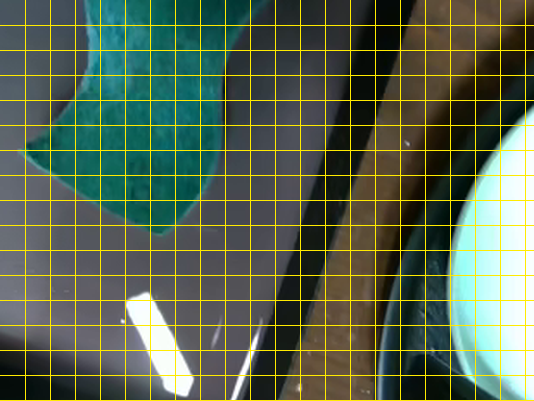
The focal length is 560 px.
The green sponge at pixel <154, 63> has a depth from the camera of 8 inches.
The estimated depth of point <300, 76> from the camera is 9 inches.
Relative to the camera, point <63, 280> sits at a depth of 10 inches.
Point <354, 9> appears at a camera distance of 9 inches.
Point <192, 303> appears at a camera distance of 10 inches.
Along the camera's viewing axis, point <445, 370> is 3 inches out.
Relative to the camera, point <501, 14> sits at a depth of 9 inches.
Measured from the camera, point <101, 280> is 10 inches away.
